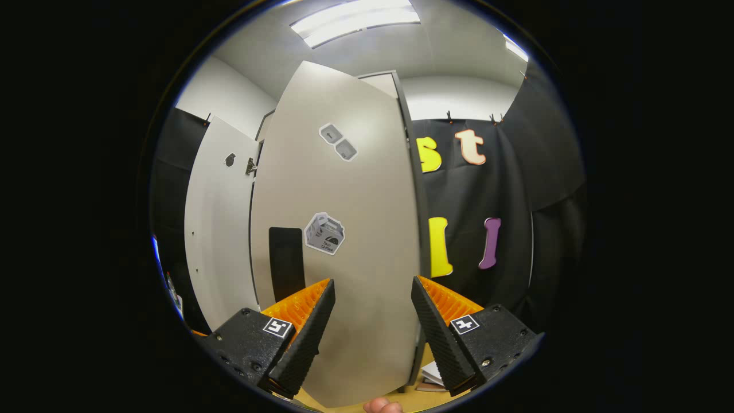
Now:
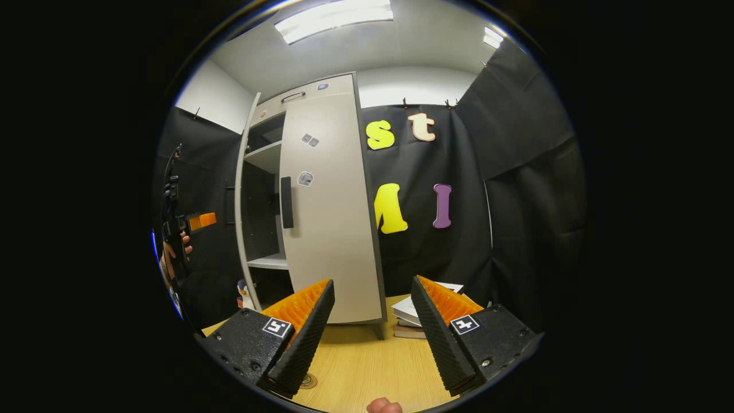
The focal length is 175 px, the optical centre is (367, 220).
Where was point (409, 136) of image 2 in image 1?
[458, 157]
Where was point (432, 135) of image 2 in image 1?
[482, 157]
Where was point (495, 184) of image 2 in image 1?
[541, 217]
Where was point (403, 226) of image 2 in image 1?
[448, 269]
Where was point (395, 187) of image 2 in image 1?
[443, 222]
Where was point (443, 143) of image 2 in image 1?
[493, 167]
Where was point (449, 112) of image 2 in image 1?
[496, 129]
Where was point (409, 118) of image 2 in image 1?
[456, 135]
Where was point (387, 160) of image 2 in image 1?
[434, 187]
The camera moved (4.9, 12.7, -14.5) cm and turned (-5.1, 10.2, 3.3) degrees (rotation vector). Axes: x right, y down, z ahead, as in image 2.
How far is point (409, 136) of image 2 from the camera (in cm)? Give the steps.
Same point in image 1: (458, 157)
Lens distortion: too large to triangulate
Depth by eye ≈ 91.3 cm
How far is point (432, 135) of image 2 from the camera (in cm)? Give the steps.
Same point in image 1: (482, 157)
Lens distortion: too large to triangulate
Depth by eye ≈ 90.5 cm
